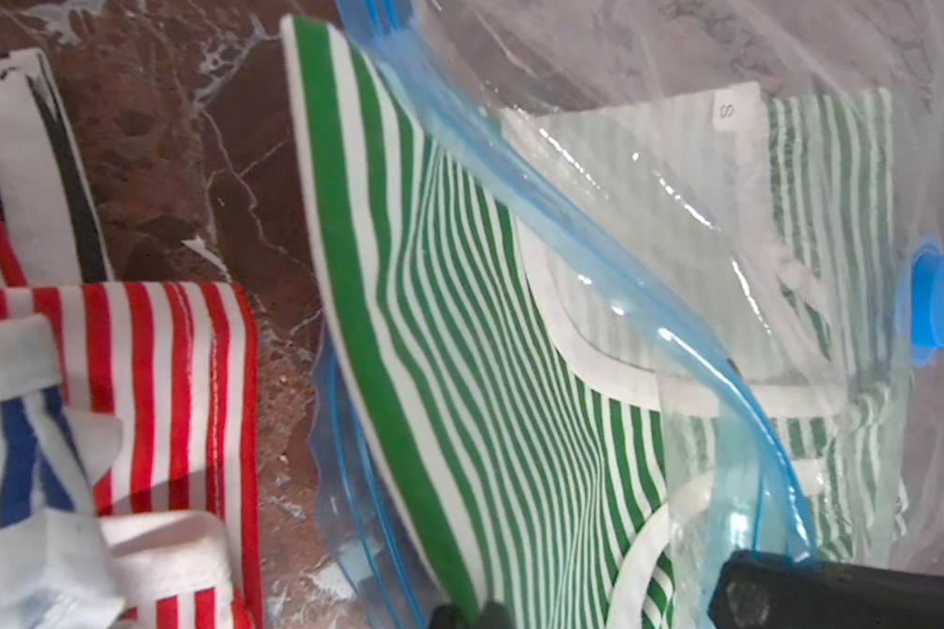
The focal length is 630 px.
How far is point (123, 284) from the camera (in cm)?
14.7
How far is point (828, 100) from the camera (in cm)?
27.4
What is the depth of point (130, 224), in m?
0.169
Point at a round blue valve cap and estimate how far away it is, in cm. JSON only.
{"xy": [937, 301], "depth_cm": 26.5}
